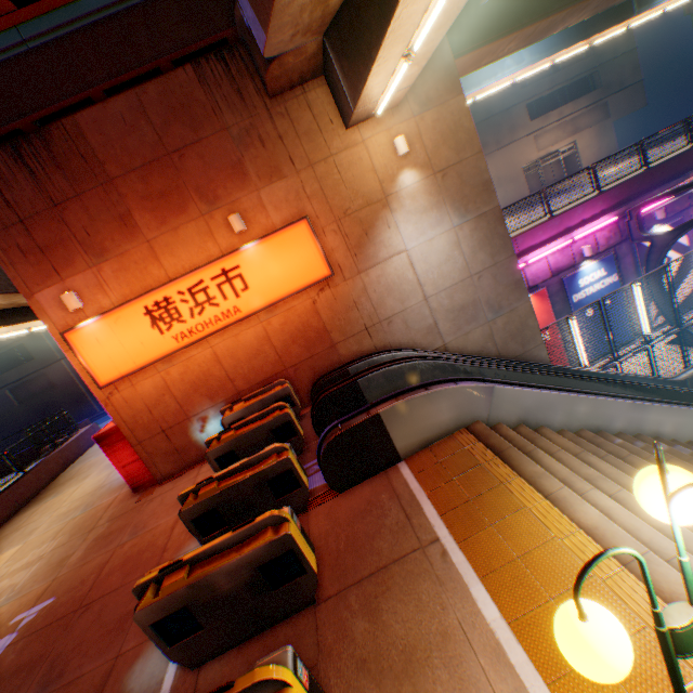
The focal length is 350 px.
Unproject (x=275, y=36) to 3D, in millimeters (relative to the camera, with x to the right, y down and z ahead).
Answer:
(-1245, -5445, 6082)

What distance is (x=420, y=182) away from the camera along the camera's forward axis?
370 inches

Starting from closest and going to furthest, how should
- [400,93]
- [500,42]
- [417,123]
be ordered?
[400,93] → [417,123] → [500,42]

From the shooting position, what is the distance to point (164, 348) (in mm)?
8992

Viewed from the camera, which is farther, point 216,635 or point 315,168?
point 315,168

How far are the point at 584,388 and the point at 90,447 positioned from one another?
22.3m

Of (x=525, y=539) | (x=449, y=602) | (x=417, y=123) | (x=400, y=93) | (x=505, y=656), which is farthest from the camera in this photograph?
(x=417, y=123)

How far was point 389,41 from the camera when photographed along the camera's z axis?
555 cm

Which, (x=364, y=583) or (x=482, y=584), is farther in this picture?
(x=364, y=583)

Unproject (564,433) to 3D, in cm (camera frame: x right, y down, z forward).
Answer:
(396, 158, 629)

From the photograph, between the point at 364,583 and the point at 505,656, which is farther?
the point at 364,583

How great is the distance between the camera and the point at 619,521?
379 cm

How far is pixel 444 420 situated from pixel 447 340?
4910 mm

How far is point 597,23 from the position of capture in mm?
17969

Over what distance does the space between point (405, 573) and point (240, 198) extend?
8.62 metres

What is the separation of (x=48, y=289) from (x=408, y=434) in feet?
30.2

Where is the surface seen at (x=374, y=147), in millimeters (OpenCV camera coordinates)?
(720, -5183, 9039)

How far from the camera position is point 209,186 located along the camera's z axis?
8.59m

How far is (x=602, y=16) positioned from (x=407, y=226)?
19.8m

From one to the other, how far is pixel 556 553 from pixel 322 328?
24.0ft

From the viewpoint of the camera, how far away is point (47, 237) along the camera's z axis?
8.24 meters

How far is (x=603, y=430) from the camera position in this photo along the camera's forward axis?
21.6 ft

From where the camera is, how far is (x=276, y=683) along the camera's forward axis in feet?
8.18
